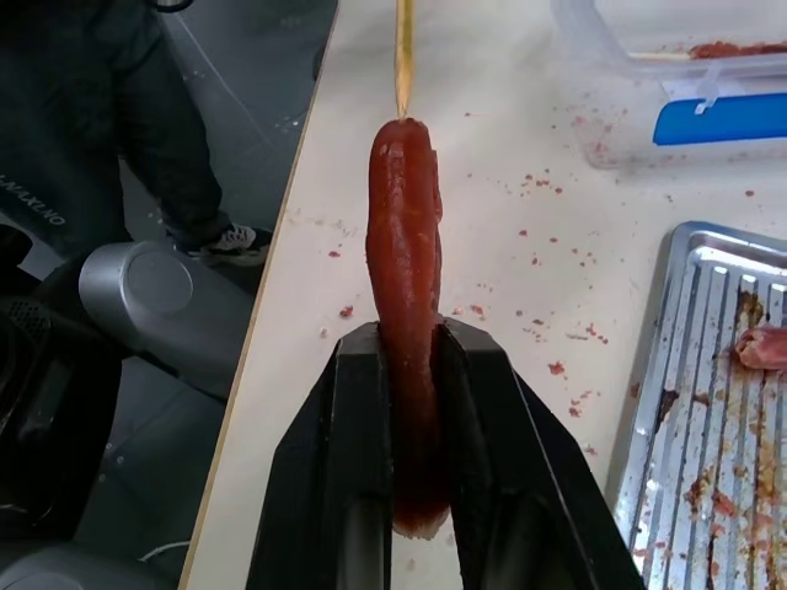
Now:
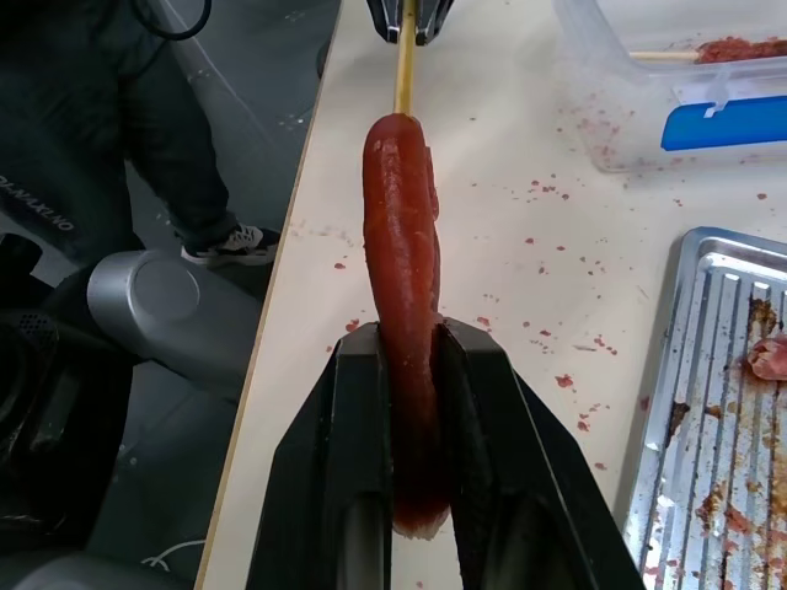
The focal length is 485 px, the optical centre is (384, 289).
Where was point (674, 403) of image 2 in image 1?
[663, 391]
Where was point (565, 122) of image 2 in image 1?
[559, 119]
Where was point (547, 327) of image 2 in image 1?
[540, 317]
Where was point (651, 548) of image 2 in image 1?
[639, 531]
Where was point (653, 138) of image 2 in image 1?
[645, 134]
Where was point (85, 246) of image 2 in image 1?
[76, 241]
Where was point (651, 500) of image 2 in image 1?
[640, 484]
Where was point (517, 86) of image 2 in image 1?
[512, 84]
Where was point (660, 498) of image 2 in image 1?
[650, 482]
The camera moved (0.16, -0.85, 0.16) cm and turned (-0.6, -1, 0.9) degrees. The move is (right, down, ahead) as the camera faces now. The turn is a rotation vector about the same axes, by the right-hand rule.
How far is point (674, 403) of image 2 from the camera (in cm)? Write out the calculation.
Match in image 1: (663, 391)
Lens distortion: small
Without the rotation = (663, 391) rotated by (0.6, 1, -0.9) degrees = (675, 382)
Parallax in y = 382 - 403 = -21 px
Pixels from centre = 382 - 289 = 93 px
Depth = (focal length * move down - pixels from centre * move ahead) / parallax = (485 * (-0.85) - 93 * 0.16) / (-21) = (-412.25 - 14.88) / (-21) = -427.13 / (-21) = 20.3 cm
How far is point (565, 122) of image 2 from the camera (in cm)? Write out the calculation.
Match in image 1: (559, 119)
Lens distortion: small
Without the rotation = (559, 119) rotated by (0.6, 1, -0.9) degrees = (567, 109)
Parallax in y = 109 - 122 = -13 px
Pixels from centre = 109 - 289 = -180 px
Depth = (focal length * move down - pixels from centre * move ahead) / parallax = (485 * (-0.85) - (-180) * 0.16) / (-13) = (-412.25 - (-28.8)) / (-13) = -383.45 / (-13) = 29.5 cm
